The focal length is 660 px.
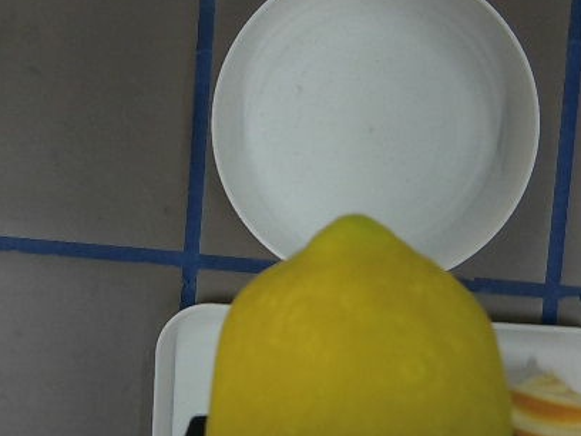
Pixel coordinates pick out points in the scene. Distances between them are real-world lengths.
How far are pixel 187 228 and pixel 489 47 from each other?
0.729 feet

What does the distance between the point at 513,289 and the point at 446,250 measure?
0.058 metres

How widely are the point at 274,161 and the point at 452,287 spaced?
297 mm

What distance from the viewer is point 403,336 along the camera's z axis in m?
0.120

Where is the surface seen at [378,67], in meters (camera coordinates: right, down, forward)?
(0.056, -0.095, 0.418)

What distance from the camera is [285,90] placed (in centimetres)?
42.0

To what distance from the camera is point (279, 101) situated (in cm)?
42.1

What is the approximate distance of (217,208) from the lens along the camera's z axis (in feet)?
1.421

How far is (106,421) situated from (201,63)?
24.6 cm

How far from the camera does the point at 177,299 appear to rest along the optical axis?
0.439 meters

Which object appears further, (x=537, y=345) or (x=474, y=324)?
(x=537, y=345)

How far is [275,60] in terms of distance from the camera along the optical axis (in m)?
0.416

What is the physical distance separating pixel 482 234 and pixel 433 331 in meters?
0.301

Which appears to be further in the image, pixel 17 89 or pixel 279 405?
pixel 17 89

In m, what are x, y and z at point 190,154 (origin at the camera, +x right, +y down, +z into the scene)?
(-0.065, -0.041, 0.430)

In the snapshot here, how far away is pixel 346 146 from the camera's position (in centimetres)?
42.4

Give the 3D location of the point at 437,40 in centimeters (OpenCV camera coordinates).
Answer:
(9.2, -11.1, 41.4)

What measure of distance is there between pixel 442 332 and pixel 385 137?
1.019 ft

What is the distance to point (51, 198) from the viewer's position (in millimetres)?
434

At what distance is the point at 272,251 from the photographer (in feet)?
1.332
